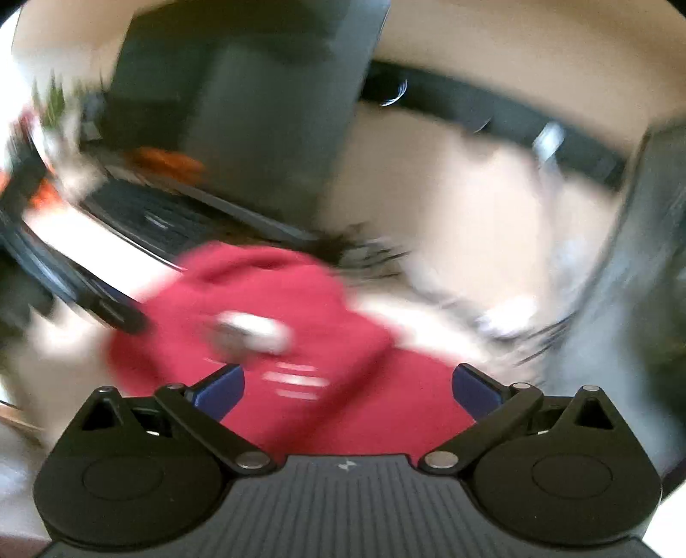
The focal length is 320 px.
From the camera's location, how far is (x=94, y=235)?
0.46m

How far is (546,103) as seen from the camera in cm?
35.1

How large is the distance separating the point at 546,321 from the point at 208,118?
637 millimetres

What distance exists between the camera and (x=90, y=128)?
30.09 inches

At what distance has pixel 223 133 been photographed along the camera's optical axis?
41.5 cm

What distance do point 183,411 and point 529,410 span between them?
0.301ft

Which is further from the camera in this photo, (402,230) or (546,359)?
(402,230)

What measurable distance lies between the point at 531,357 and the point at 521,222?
0.701ft

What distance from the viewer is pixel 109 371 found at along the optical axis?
0.822 ft

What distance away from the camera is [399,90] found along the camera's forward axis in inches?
17.73

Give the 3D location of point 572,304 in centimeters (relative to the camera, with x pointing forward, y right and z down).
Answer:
(38.9, 35.2, 2.1)

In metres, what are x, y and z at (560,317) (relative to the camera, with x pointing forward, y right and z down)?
(0.413, 0.347, 0.042)

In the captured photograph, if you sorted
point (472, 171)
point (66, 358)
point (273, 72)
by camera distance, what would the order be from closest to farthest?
point (66, 358) < point (273, 72) < point (472, 171)

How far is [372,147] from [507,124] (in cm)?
23.4

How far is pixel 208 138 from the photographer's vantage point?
16.90 inches

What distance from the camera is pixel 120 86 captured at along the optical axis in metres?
0.53

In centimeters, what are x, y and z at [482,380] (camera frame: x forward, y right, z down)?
(10.5, 5.2, 3.2)

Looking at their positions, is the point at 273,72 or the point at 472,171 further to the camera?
the point at 472,171

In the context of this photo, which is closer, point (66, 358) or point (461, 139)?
point (66, 358)

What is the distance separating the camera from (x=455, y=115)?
0.43 meters

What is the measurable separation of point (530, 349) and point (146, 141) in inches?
30.80

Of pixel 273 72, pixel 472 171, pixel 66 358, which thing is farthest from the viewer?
pixel 472 171

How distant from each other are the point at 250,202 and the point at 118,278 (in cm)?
21.9
